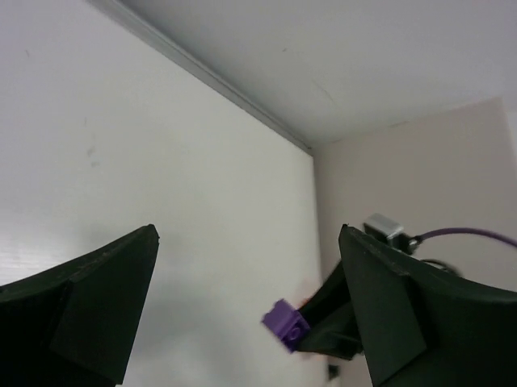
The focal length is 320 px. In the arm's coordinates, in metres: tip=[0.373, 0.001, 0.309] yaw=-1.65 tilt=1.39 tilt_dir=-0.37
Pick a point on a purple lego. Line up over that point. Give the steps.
Purple lego: at (284, 320)
Going straight down, the gripper lands: left of the picture
Gap right in the picture ≈ 0.167 m
Gap up in the picture ≈ -0.042 m
Picture right, in the arm's axes = (cos(yaw), sin(yaw)) = (cos(-1.65), sin(-1.65)) = (-0.079, -0.997)
Picture up, in the arm's axes = (-sin(yaw), cos(yaw)) = (0.997, -0.079)
Move = gap right * picture right + gap up * picture up = 0.167 * (-0.079, -0.997) + (-0.042) * (0.997, -0.079) = (-0.055, -0.163) m
New position = tip + move = (0.373, 0.001) + (-0.055, -0.163) = (0.318, -0.162) m
Length of the move = sqrt((-0.055)^2 + (-0.163)^2) = 0.172 m
Lined up before the move (within 0.02 m)? 0.172 >= 0.02, so no
